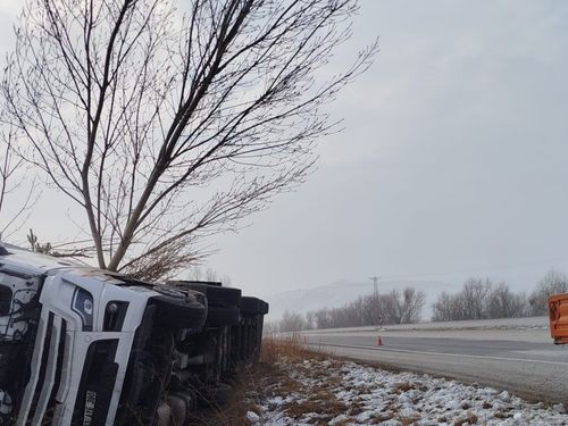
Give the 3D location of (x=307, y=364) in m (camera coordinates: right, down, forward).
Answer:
(0.47, 3.10, 13.17)

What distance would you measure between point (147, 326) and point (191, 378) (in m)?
2.14

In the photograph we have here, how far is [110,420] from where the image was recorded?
4462mm

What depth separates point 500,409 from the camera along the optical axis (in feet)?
22.3

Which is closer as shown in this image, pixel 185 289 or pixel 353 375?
pixel 185 289

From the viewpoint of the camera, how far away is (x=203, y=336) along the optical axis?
684 centimetres

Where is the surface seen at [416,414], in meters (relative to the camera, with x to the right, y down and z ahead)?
(1.40, 2.13, 6.88)

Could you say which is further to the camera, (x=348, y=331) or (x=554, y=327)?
(x=348, y=331)

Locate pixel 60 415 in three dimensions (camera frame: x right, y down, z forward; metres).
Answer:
(-1.54, 1.40, 4.36)

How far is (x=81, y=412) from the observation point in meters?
4.41

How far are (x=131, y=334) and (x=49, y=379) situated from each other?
633 mm

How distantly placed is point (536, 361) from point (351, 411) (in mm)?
7478

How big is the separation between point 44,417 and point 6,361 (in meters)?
0.47

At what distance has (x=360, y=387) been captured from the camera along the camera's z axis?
9.05 meters

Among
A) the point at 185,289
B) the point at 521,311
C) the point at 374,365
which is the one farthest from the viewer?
the point at 521,311

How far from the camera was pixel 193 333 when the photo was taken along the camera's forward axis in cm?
623

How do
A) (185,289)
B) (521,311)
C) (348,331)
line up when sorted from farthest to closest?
(521,311)
(348,331)
(185,289)

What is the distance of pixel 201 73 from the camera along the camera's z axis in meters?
8.81

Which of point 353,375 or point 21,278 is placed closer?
point 21,278

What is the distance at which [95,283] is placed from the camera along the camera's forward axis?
4.61 meters

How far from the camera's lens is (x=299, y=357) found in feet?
46.4

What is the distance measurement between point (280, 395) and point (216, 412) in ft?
7.46

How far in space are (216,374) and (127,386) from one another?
9.46ft
